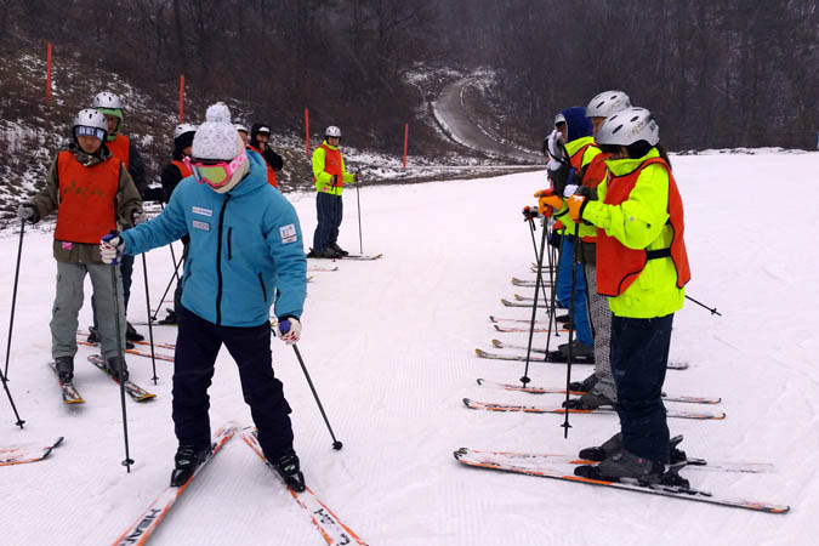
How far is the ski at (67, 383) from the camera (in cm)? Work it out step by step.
Edges: (61, 358), (73, 404)
Physical size ≈ 32.2 cm
Size in pixels = √((73 − 61)² + (404 − 358)²) = 48 px
Focal length ≈ 610 px
Distance = focal length × physical size ÷ size in pixels = 610 × 32.2 ÷ 48 = 409.2 cm
